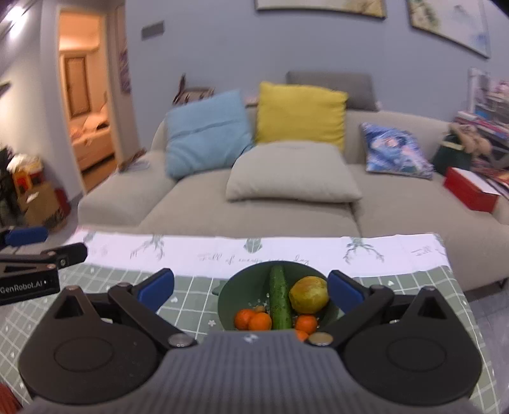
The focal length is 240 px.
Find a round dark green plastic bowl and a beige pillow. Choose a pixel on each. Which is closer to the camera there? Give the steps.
Round dark green plastic bowl: at (246, 289), depth ≈ 44.5 cm
Beige pillow: at (294, 170), depth ≈ 80.3 cm
Depths: 44.5 < 80.3
Closer: round dark green plastic bowl
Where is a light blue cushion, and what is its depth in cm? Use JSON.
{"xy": [209, 132], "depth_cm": 110.1}
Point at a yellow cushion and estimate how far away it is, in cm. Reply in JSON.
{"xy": [292, 112], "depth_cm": 107.7}
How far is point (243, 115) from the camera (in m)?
1.137
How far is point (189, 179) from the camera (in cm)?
105.5
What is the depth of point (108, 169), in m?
2.987
